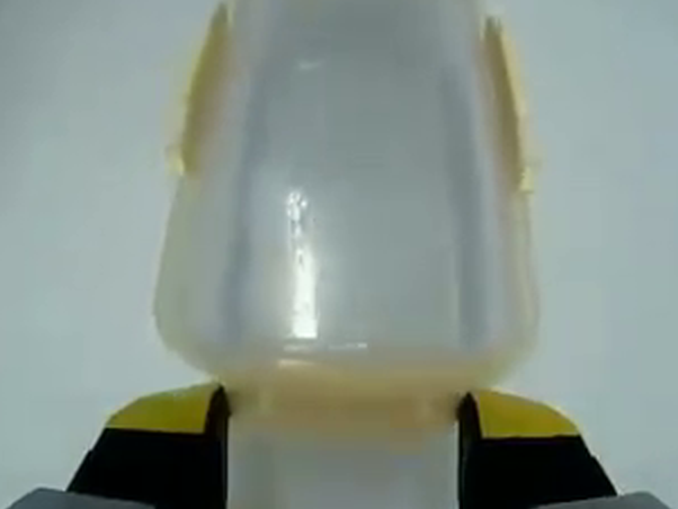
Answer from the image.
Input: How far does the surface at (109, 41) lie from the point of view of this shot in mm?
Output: 255 mm from the camera.
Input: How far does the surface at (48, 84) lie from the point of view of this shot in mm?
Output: 243 mm from the camera.
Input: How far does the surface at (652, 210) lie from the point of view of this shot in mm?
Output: 223 mm from the camera.
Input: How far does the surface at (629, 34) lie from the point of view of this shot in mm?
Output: 272 mm from the camera.
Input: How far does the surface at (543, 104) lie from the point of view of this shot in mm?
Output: 245 mm from the camera.
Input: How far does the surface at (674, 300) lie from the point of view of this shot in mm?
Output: 206 mm from the camera.
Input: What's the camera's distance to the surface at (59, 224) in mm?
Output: Around 212 mm.
